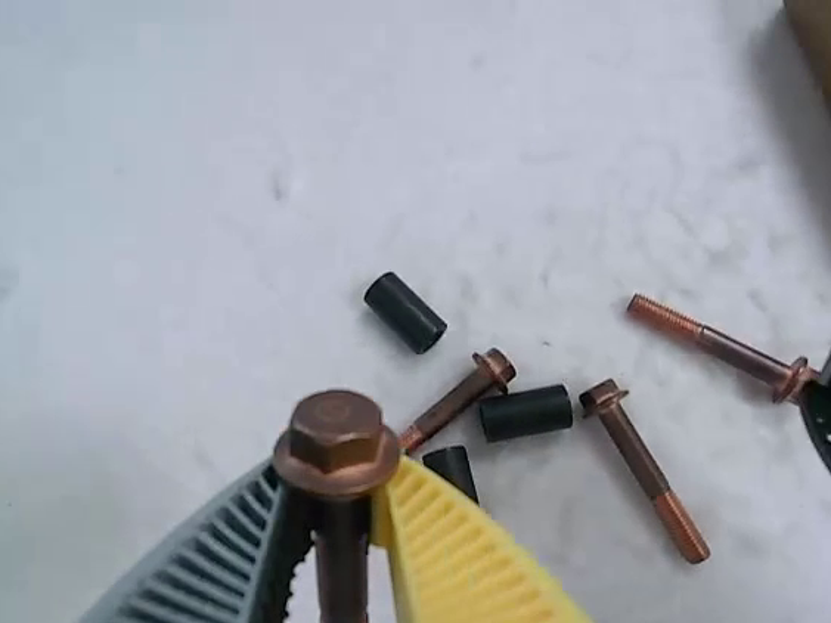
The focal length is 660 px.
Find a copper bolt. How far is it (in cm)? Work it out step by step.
Position in the image: (601, 402)
Edge pixels: (597, 386), (688, 562)
Size in the image = sqrt((688 - 597)^2 + (562 - 386)^2) = 198 px
True size: about 7.1 cm
Distance from the camera = focal length * true size / size in the image = 660 * 7.1 / 198 = 23.7 cm
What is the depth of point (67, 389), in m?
0.307
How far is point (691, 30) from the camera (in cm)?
32.1
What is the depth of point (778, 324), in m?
0.272
